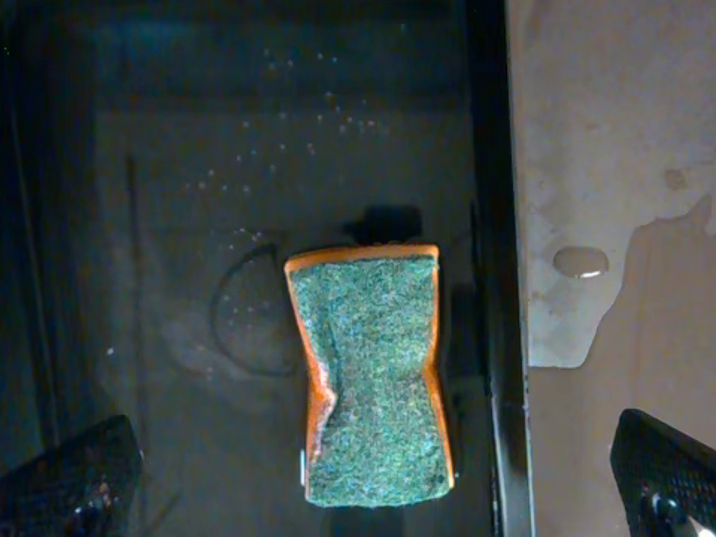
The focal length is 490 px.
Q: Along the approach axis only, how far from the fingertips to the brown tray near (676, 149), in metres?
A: Depth-wise, along the approach, the brown tray near (676, 149) lies in front of the fingers by 0.120 m.
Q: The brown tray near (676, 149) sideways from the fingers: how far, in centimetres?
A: Measured sideways from the fingers, the position of the brown tray near (676, 149) is 11.8 cm right.
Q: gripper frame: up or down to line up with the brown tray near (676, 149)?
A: In the tool frame, pointing straight at the brown tray near (676, 149) requires the gripper to move up.
